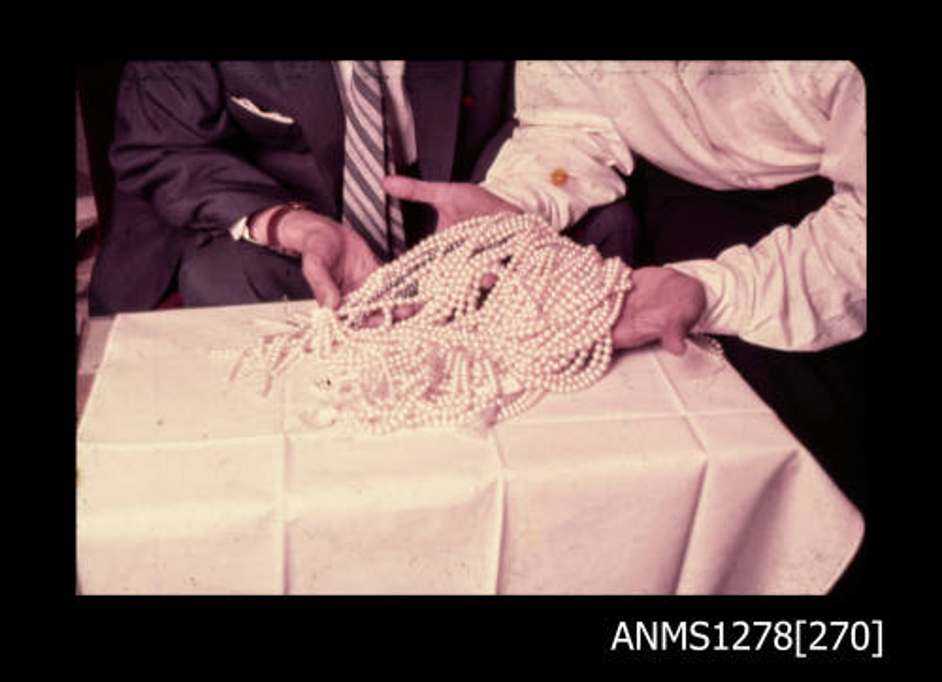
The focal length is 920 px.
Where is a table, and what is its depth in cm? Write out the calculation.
Position in the image: (438, 490)
Edges: (81, 462), (861, 519)
Apparent span = √((861 − 81)² + (519 − 462)²) = 782 px
Actual span ≈ 66.5 cm
Distance from the camera = focal length × actual span ÷ apparent span = 920 × 66.5 ÷ 782 = 78.2 cm
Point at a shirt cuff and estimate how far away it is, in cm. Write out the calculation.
Position in the image: (714, 296)
Edges: (698, 260), (730, 334)
Apparent span = √((730 − 698)² + (334 − 260)²) = 81 px
Actual span ≈ 8.4 cm
Distance from the camera = focal length × actual span ÷ apparent span = 920 × 8.4 ÷ 81 = 95.4 cm
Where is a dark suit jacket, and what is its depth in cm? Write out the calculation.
Position in the image: (260, 155)
Edges: (117, 196), (509, 87)
Apparent span = √((509 − 117)² + (196 − 87)²) = 407 px
Actual span ≈ 51.6 cm
Distance from the camera = focal length × actual span ÷ apparent span = 920 × 51.6 ÷ 407 = 116.6 cm
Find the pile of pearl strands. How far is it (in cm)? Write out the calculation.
Position in the image: (460, 330)
Edges: (234, 375), (630, 285)
Apparent span = √((630 − 234)² + (375 − 285)²) = 406 px
Actual span ≈ 37.7 cm
Distance from the camera = focal length × actual span ÷ apparent span = 920 × 37.7 ÷ 406 = 85.4 cm
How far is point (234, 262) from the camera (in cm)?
114.5
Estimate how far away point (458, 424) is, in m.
0.799
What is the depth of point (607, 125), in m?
1.189
